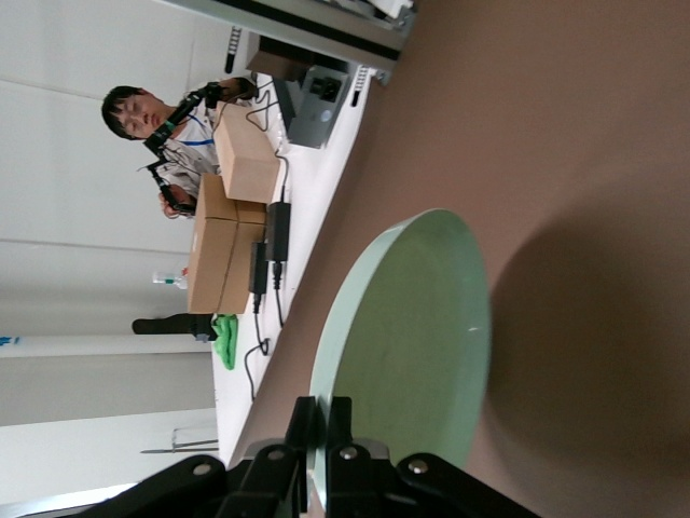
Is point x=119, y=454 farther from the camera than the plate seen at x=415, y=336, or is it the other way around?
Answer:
Point x=119, y=454.
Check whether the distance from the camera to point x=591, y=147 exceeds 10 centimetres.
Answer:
yep
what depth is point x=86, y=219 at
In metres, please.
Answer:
That's 2.048 metres.
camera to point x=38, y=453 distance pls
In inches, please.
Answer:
The depth is 81.6 inches.
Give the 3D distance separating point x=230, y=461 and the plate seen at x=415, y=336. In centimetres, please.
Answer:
Best guess: 100.3 centimetres.
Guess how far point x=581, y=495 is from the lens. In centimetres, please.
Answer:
Point x=581, y=495 sits about 21.6 centimetres away.
